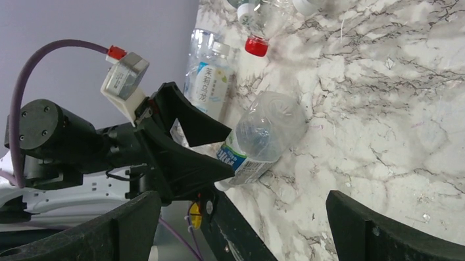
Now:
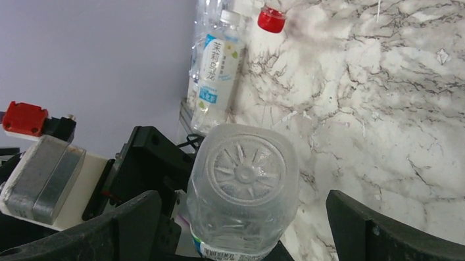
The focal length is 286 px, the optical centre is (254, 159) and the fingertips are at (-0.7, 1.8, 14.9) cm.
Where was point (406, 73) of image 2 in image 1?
[364, 79]
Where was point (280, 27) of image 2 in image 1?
[264, 51]
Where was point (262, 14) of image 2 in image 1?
[248, 41]
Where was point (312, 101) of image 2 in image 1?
[291, 111]
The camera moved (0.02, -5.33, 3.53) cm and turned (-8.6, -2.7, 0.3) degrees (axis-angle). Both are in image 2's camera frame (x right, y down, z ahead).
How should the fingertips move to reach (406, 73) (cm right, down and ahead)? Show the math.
In image 1: (364, 79)
Lens distortion: small
Without the rotation = (364, 79) rotated by (8.6, 2.7, -0.3) degrees = (386, 27)
Parallax in y = 27 - 73 = -46 px
Pixels from centre = 27 - 159 = -132 px
Depth = (focal length × move down - pixels from centre × move ahead) / parallax = (286 × (-5.33) - (-132) × 3.53) / (-46) = (-1524.38 - (-465.96)) / (-46) = -1058.42 / (-46) = 23.0 cm
Right of the camera ≈ 12.4 cm
Down from the camera ≈ -7.0 cm
From the fingertips = (right, down, depth) - fingertips = (12.4, -7.0, 23.0) - (-0.7, 1.8, 14.9) = (13.1, -8.8, 8.1) cm
Would closing now pinch that exact spot? no
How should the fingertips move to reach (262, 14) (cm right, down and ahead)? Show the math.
In image 1: (248, 41)
Lens distortion: small
Without the rotation = (248, 41) rotated by (8.6, 2.7, -0.3) degrees = (261, -13)
Parallax in y = -13 - 14 = -27 px
Pixels from centre = -13 - 159 = -172 px
Depth = (focal length × move down - pixels from centre × move ahead) / parallax = (286 × (-5.33) - (-172) × 3.53) / (-27) = (-1524.38 - (-607.16)) / (-27) = -917.22 / (-27) = 34.0 cm
Right of the camera ≈ 0.9 cm
Down from the camera ≈ -17.4 cm
From the fingertips = (right, down, depth) - fingertips = (0.9, -17.4, 34.0) - (-0.7, 1.8, 14.9) = (1.6, -19.2, 19.1) cm
Would closing now pinch that exact spot? no
